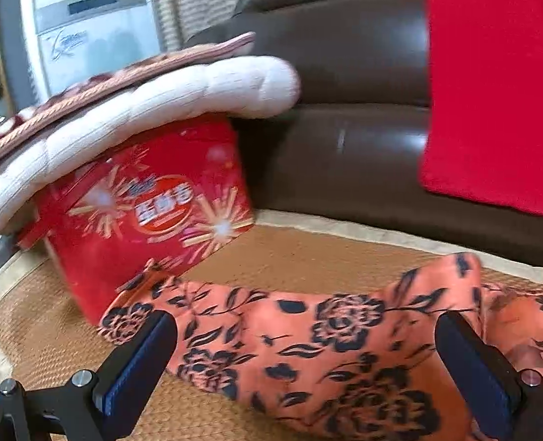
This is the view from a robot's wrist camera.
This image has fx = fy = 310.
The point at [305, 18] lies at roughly 493 mm from the camera.
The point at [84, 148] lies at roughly 261 mm from the camera.
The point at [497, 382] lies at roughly 55 mm from the camera.
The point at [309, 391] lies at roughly 201 mm from the camera.
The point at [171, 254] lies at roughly 387 mm from the camera.
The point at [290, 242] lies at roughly 403 mm from the camera.
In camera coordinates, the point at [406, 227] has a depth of 388 mm.
